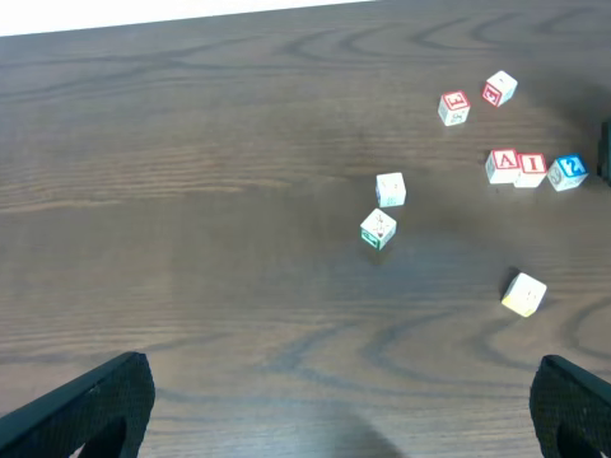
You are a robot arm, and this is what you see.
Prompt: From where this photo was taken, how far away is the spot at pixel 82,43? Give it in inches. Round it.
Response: 28 in

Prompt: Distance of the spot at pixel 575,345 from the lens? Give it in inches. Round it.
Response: 16 in

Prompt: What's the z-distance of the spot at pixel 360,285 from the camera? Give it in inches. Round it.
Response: 18 in

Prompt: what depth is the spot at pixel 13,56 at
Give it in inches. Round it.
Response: 28 in

